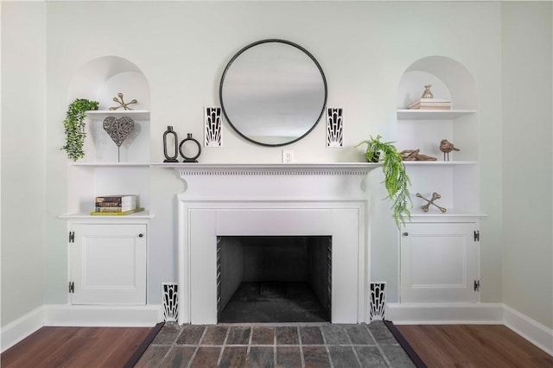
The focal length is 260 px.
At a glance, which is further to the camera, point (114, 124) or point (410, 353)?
point (114, 124)

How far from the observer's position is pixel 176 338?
1896 mm

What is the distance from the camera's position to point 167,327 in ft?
6.64

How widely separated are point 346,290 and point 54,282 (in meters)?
2.33

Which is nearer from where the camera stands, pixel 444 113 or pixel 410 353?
pixel 410 353

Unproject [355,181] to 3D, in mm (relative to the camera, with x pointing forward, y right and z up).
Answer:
(2064, 618, 17)

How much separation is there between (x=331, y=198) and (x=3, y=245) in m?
2.34

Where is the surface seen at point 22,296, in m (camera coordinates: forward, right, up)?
(1.95, -1.87, -0.83)

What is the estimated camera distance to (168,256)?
212 cm

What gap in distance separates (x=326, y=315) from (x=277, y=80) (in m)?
1.93

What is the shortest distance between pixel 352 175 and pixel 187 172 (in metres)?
1.28

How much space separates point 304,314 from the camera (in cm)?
214

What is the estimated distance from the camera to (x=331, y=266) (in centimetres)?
210

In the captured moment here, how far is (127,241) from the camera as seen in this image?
2123 millimetres

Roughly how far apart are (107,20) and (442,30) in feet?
8.85

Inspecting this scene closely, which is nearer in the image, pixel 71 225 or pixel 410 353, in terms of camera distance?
pixel 410 353

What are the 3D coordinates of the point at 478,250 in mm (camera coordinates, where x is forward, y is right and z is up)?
(2146, 1639, -537)

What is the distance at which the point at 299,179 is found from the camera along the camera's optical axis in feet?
6.75

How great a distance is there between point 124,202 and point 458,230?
8.97 feet

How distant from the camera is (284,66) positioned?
2.11m

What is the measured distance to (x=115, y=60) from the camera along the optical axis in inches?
85.4
